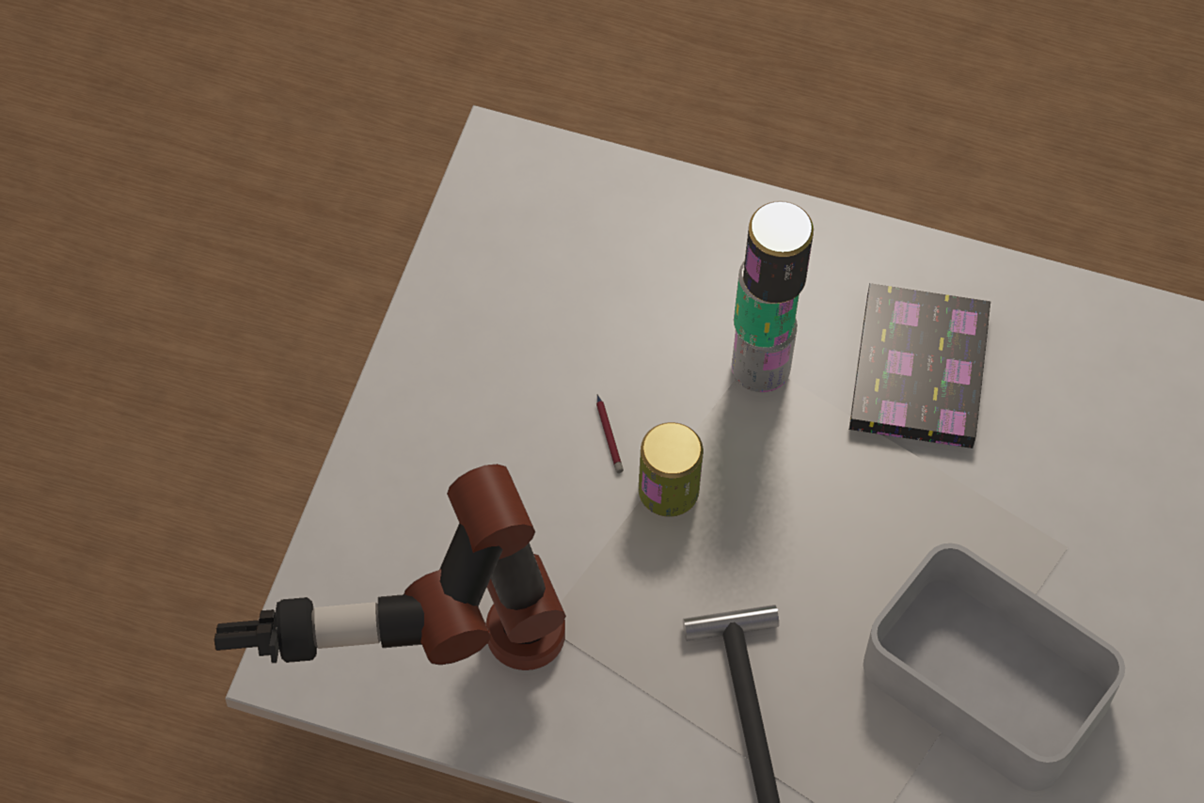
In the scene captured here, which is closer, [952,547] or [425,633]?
[425,633]

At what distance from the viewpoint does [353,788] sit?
3907mm

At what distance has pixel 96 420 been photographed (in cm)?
421.1

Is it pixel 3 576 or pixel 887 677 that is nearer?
pixel 887 677

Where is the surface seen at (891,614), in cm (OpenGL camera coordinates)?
(33.3, -24.5, -295.8)

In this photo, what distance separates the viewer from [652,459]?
300.0 cm

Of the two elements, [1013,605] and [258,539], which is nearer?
[1013,605]

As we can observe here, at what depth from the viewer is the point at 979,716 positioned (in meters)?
2.871

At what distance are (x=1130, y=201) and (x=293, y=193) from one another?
4.750ft

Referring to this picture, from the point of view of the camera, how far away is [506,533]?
2666mm

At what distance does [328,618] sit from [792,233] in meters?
0.685

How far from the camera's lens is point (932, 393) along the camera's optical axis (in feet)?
10.311

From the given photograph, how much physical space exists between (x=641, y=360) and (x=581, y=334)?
83mm

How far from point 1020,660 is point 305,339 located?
5.494 ft

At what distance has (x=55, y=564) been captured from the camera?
4.083 m

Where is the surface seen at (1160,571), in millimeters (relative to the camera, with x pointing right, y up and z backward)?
(666, -203, -3063)

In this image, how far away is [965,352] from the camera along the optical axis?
10.407 ft
